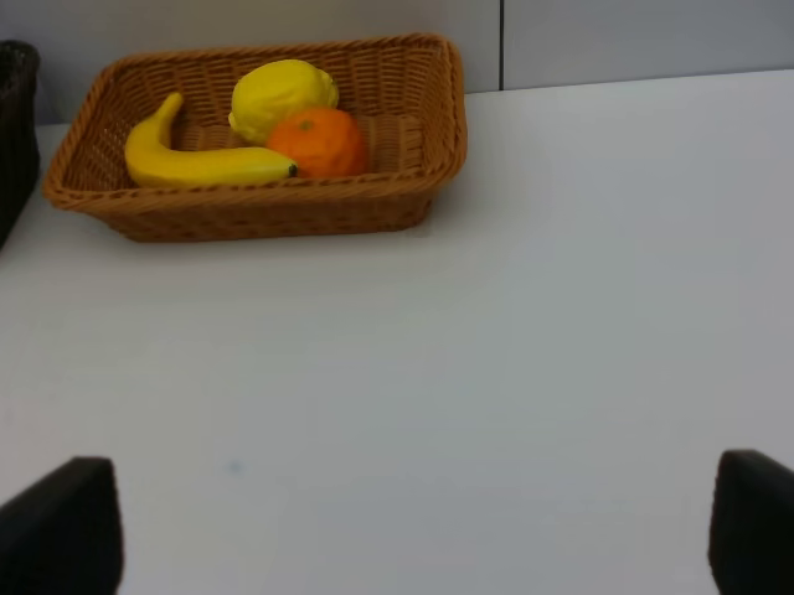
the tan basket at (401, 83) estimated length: 11.7 inches
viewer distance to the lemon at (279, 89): 22.3 inches
